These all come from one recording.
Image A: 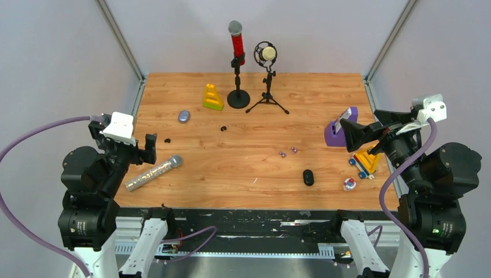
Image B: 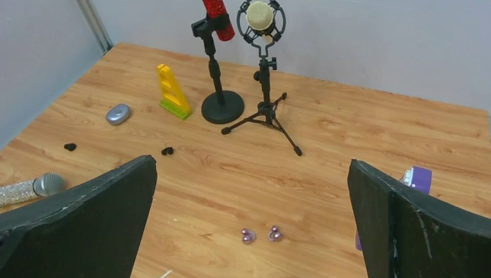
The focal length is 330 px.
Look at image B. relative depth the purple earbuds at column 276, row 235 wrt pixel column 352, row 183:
47.5 centimetres.
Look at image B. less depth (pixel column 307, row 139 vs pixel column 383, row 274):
Pixel column 383, row 274.
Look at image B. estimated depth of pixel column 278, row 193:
67.5 centimetres.
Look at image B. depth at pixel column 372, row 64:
78.5 centimetres.
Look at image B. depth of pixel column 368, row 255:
11.9 centimetres.
